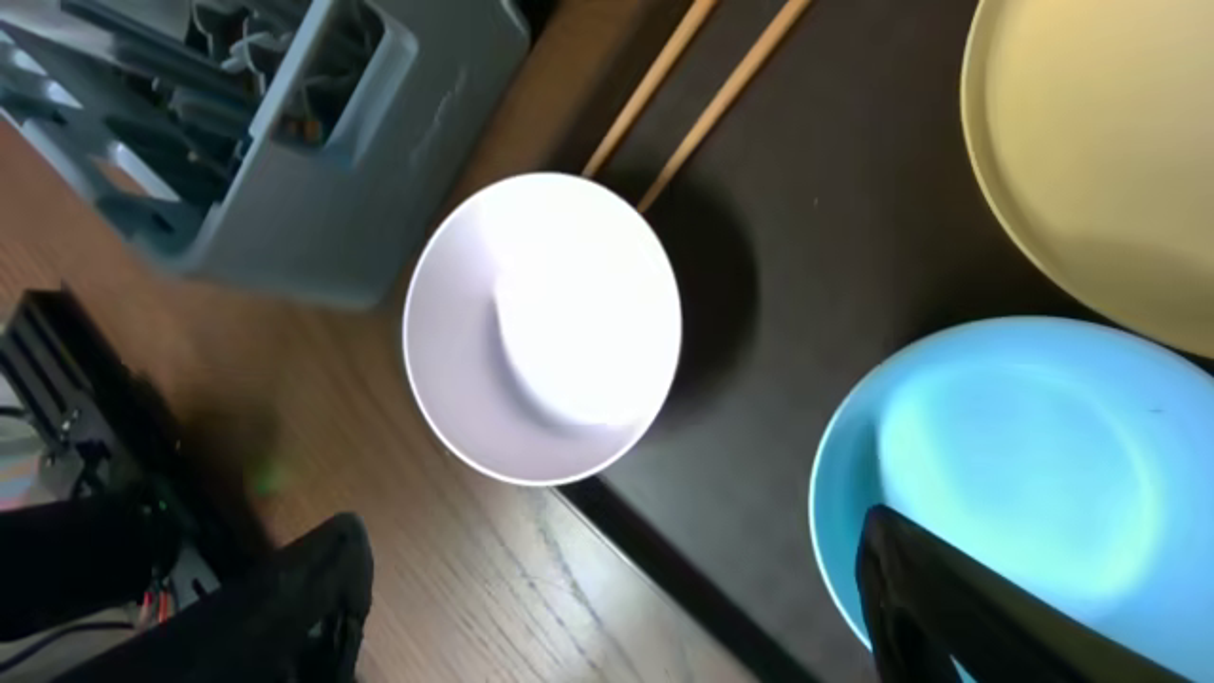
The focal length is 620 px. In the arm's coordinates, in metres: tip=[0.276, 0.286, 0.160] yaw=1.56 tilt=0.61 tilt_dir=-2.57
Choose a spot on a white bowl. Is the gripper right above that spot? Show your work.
White bowl: at (547, 327)
Spot straight below the gripper: (752, 453)
Error right in the image ≈ -0.092 m
Error up in the image ≈ 0.054 m
Image right, in the arm's axes = (cos(yaw), sin(yaw)) = (cos(1.56), sin(1.56)) = (0.011, 1.000)
Image up, in the arm's axes = (-sin(yaw), cos(yaw)) = (-1.000, 0.011)
Move = error right × image right + error up × image up = -0.092 × (0.011, 1.000) + 0.054 × (-1.000, 0.011) = (-0.055, -0.091) m
Target = tip + move = (0.276, 0.286) + (-0.055, -0.091) = (0.221, 0.195) m
Length of the move = √((-0.055)² + (-0.091)²) = 0.106 m
Lined up (within 0.02 m)? 0.106 ≥ 0.02, so no
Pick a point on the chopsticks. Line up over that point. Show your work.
Chopsticks: at (731, 97)
Spot straight below the gripper: (752, 453)
Error right in the image ≈ -0.007 m
Error up in the image ≈ 0.148 m
Image right, in the arm's axes = (cos(yaw), sin(yaw)) = (cos(1.56), sin(1.56)) = (0.011, 1.000)
Image up, in the arm's axes = (-sin(yaw), cos(yaw)) = (-1.000, 0.011)
Move = error right × image right + error up × image up = -0.007 × (0.011, 1.000) + 0.148 × (-1.000, 0.011) = (-0.148, -0.005) m
Target = tip + move = (0.276, 0.286) + (-0.148, -0.005) = (0.128, 0.281) m
Length of the move = √((-0.148)² + (-0.005)²) = 0.148 m
Lined up already (within 0.02 m)? 0.148 ≥ 0.02, so no
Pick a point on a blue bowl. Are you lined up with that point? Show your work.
Blue bowl: at (1027, 473)
Spot straight below the gripper: (752, 453)
Error right in the image ≈ 0.095 m
Error up in the image ≈ -0.002 m
Image right, in the arm's axes = (cos(yaw), sin(yaw)) = (cos(1.56), sin(1.56)) = (0.011, 1.000)
Image up, in the arm's axes = (-sin(yaw), cos(yaw)) = (-1.000, 0.011)
Move = error right × image right + error up × image up = 0.095 × (0.011, 1.000) + (-0.002) × (-1.000, 0.011) = (0.003, 0.095) m
Target = tip + move = (0.276, 0.286) + (0.003, 0.095) = (0.279, 0.381) m
Length of the move = √(0.003² + 0.095²) = 0.095 m
Lined up (within 0.02 m)? 0.095 ≥ 0.02, so no
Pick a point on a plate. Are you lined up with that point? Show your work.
Plate: at (1112, 154)
Spot straight below the gripper: (752, 453)
Error right in the image ≈ 0.123 m
Error up in the image ≈ 0.107 m
Image right, in the arm's axes = (cos(yaw), sin(yaw)) = (cos(1.56), sin(1.56)) = (0.011, 1.000)
Image up, in the arm's axes = (-sin(yaw), cos(yaw)) = (-1.000, 0.011)
Move = error right × image right + error up × image up = 0.123 × (0.011, 1.000) + 0.107 × (-1.000, 0.011) = (-0.106, 0.124) m
Target = tip + move = (0.276, 0.286) + (-0.106, 0.124) = (0.170, 0.410) m
Length of the move = √((-0.106)² + 0.124²) = 0.163 m
Lined up (within 0.02 m)? 0.163 ≥ 0.02, so no
